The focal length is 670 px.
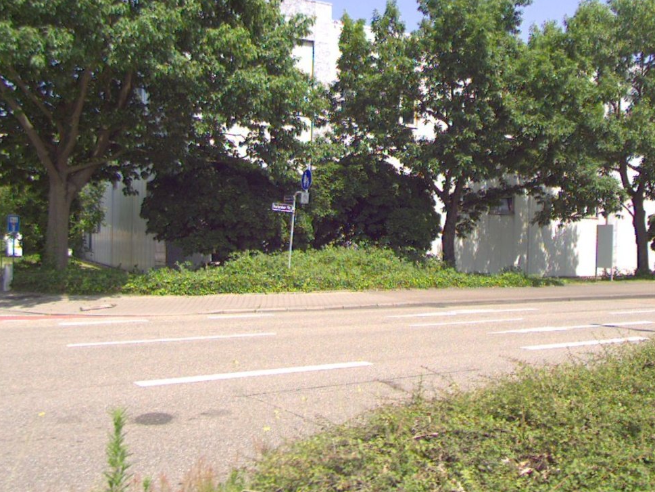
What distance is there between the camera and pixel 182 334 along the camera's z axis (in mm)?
10860

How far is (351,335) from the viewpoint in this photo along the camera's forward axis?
1093 cm

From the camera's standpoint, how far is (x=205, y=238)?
23.7 metres

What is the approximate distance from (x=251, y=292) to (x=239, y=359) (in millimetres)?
9866

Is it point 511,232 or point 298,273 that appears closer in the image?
point 298,273

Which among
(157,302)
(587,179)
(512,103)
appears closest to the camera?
(157,302)

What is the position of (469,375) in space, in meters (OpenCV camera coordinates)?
(1.65, 1.44, 7.80)

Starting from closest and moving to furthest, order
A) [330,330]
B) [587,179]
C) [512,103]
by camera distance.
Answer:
[330,330]
[512,103]
[587,179]

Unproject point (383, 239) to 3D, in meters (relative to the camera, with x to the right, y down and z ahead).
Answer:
(2.40, -0.25, 28.79)

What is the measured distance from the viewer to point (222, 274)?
1898cm

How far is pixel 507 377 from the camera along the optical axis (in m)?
7.60

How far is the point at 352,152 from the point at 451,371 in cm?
1981

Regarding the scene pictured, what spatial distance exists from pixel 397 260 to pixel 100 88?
13.8m

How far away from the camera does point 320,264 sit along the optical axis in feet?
74.0

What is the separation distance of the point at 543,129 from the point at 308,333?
48.6 ft

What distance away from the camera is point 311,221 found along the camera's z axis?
2604 cm

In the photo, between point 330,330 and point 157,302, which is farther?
point 157,302

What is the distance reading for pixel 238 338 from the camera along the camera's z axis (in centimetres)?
1067

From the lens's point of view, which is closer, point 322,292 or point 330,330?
point 330,330

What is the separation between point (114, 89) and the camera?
27.3m

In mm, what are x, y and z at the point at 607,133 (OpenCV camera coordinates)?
(9509, -3674, 22870)

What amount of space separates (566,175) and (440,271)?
33.3 feet

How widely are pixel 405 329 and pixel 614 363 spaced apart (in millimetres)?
7995
